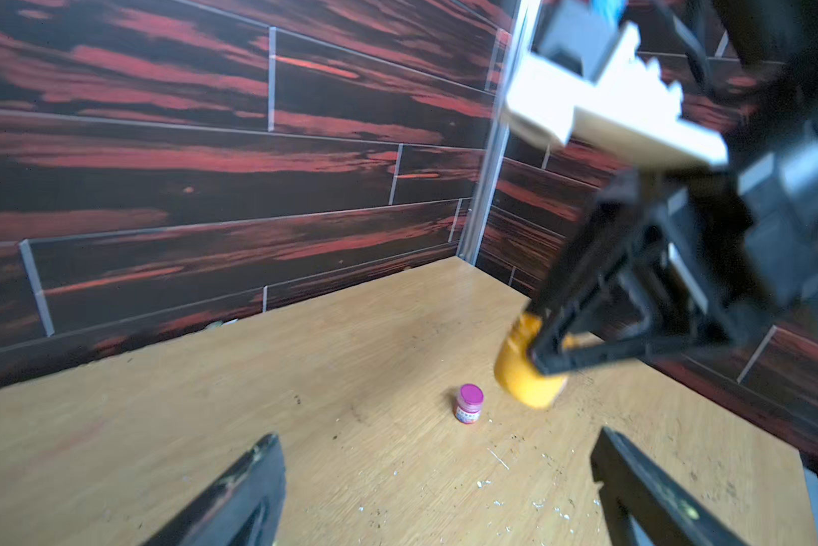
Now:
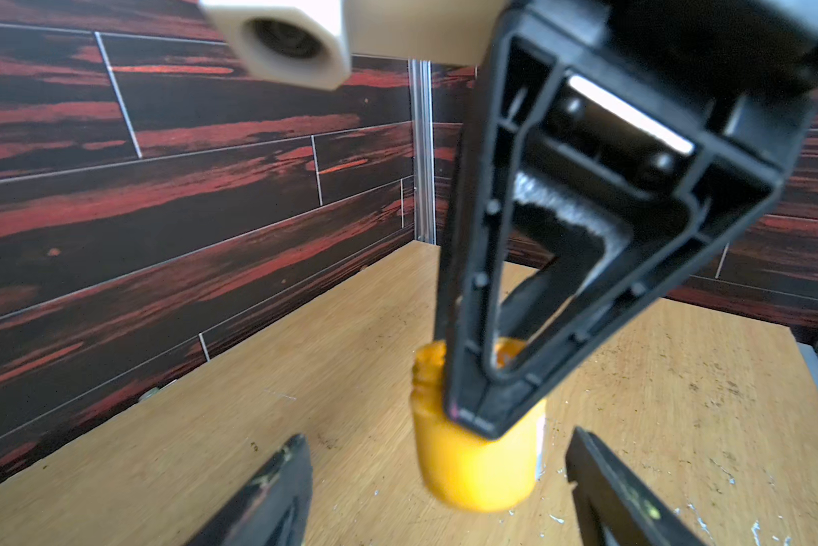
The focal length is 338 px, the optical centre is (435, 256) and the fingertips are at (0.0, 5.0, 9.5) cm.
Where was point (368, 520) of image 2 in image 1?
[386, 493]
